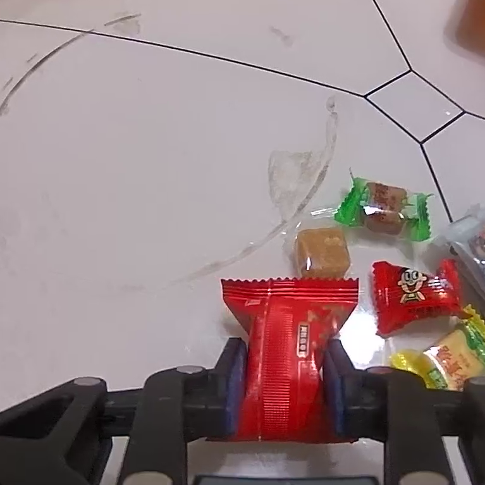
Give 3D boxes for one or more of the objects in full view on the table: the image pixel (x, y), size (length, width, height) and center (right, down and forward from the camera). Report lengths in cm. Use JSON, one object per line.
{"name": "green wrapped candy", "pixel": [378, 207], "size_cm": [4.2, 2.4, 1.7], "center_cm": [6.5, -1.2, 21.3]}
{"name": "brown candy cube", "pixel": [384, 206], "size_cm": [2.1, 2.0, 1.7], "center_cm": [6.5, -1.3, 21.4]}

